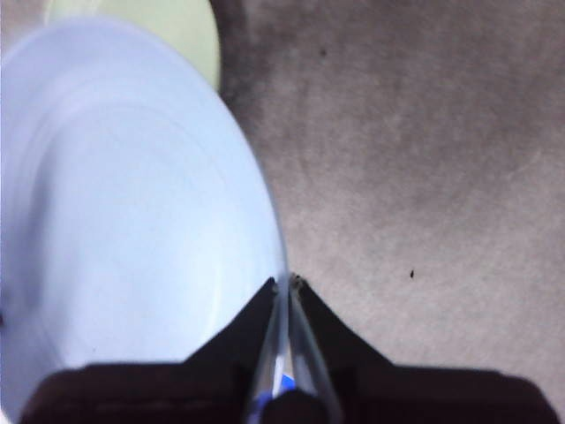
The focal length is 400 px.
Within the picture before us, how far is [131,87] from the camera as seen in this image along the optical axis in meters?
0.171

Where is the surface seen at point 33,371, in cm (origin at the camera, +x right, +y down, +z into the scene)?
(-12.9, 8.1, 20.0)

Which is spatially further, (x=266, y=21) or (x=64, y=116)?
(x=266, y=21)

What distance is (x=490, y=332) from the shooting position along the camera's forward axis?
0.265 m

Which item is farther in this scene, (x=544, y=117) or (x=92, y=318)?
(x=544, y=117)

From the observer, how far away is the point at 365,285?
0.296m

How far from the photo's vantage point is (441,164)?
26.0 centimetres

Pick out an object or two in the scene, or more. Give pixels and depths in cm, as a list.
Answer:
- green plate [180,25]: 32.2 cm

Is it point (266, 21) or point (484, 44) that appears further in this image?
point (266, 21)

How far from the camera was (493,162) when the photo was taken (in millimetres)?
247

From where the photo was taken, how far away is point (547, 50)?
0.741ft

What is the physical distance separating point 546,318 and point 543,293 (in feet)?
0.053

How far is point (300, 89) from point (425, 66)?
0.284ft

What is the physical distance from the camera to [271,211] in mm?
168

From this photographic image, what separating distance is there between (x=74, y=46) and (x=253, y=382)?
157 mm

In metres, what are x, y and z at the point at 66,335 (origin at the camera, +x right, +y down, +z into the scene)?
(-0.111, 0.062, 0.200)

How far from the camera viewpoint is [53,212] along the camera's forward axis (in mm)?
196

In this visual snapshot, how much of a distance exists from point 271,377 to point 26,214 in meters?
0.162
